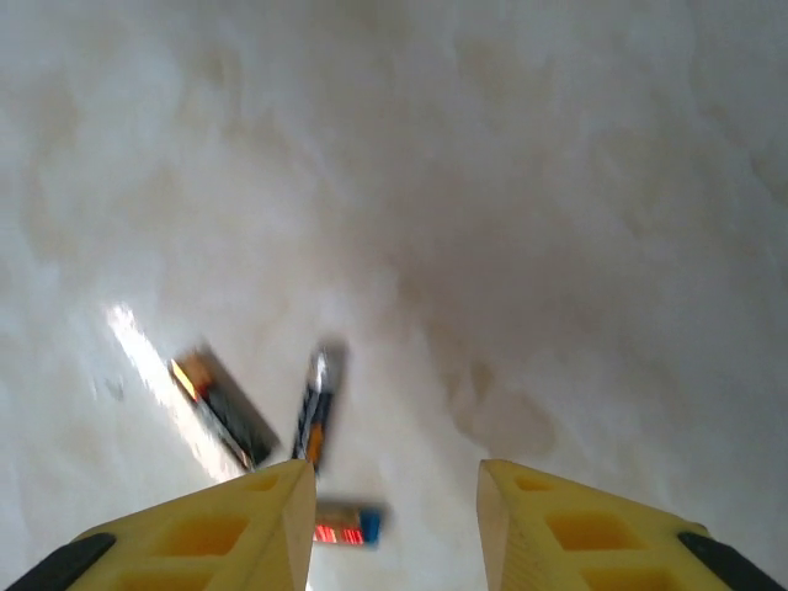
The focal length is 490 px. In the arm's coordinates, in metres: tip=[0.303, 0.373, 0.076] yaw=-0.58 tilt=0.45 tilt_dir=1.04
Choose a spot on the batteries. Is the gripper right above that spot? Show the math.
Batteries: at (317, 406)
Where the gripper would land: (399, 408)
Offset right in the picture ≈ -0.026 m
Offset up in the picture ≈ 0.002 m
Picture right, in the arm's axes = (cos(yaw), sin(yaw)) = (cos(-0.58), sin(-0.58)) = (0.836, -0.548)
Picture up, in the arm's axes = (-sin(yaw), cos(yaw)) = (0.548, 0.836)
Move = offset right × picture right + offset up × picture up = -0.026 × (0.836, -0.548) + 0.002 × (0.548, 0.836) = (-0.021, 0.016) m
New position = tip + move = (0.303, 0.373) + (-0.021, 0.016) = (0.282, 0.389) m
Distance to move = √((-0.021)² + 0.016²) = 0.026 m
Lined up (within 0.02 m)? 0.026 ≥ 0.02, so no
